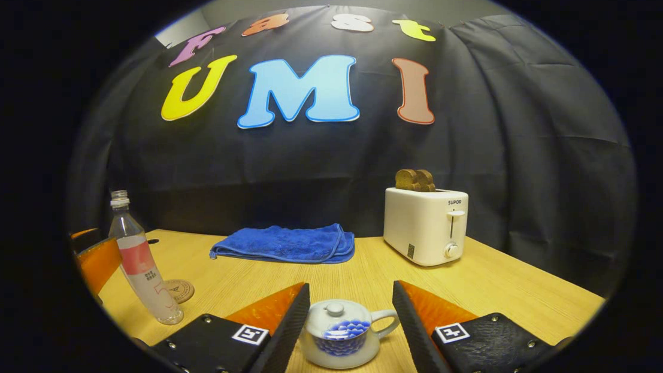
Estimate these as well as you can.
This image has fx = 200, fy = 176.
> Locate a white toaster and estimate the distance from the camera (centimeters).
<426, 224>, 31.4 cm
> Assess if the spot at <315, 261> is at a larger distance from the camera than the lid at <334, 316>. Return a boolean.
true
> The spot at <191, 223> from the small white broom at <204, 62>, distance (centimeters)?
no small white broom visible
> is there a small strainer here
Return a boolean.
false
